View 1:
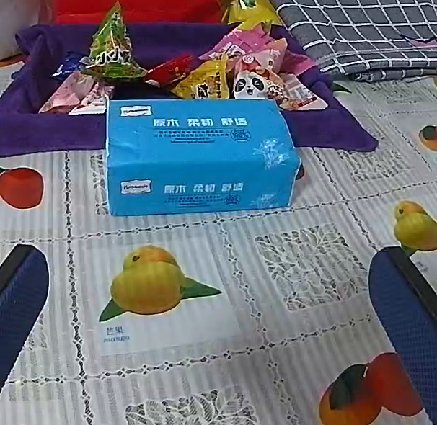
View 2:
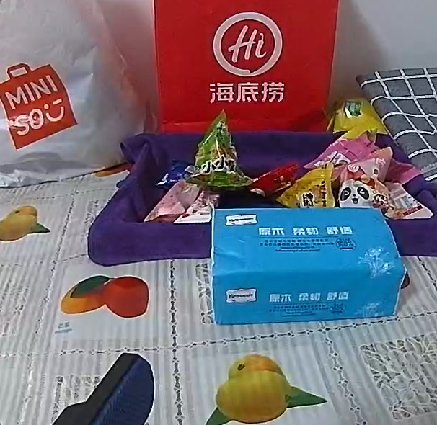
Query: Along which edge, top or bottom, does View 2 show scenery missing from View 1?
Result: Top.
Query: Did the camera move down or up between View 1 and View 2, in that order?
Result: Up.
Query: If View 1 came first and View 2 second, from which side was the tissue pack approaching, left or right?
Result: Left.
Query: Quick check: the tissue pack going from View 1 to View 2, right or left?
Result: Right.
